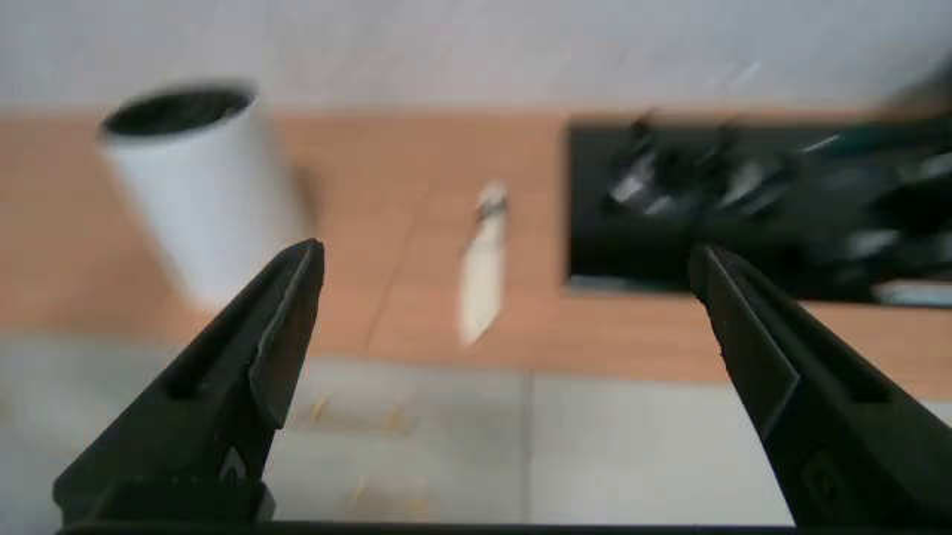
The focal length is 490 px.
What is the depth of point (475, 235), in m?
0.558
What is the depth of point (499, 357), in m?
0.439
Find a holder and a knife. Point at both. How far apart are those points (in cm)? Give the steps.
Holder: at (197, 185), depth ≈ 43.6 cm
Knife: at (482, 262), depth ≈ 51.4 cm
Offset across the image ≈ 26.7 cm
Depth offset = 51.4 − 43.6 = 7.8 cm
Straight-line distance = √(offset across the image² + depth offset²) = √(26.7² + 7.8²) = 27.8 cm
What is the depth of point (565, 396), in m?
0.443
